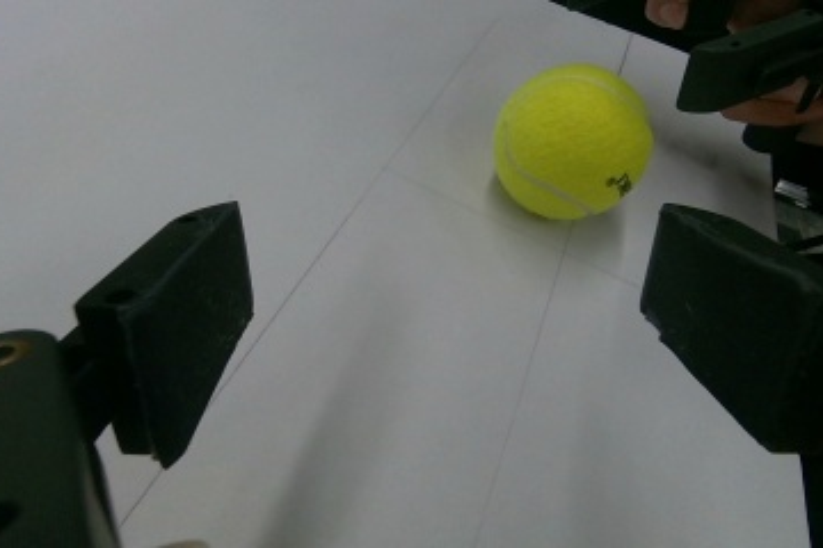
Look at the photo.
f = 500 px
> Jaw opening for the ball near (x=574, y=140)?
Approx. 64 millimeters
